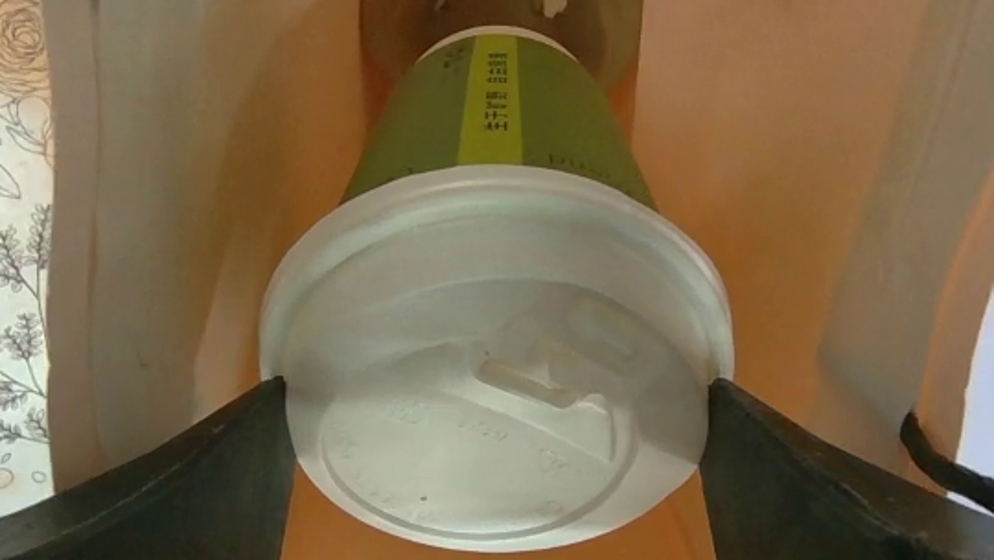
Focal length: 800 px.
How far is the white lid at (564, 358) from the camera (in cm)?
13.6
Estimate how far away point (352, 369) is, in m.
0.130
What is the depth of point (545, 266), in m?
0.126
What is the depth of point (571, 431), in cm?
13.9
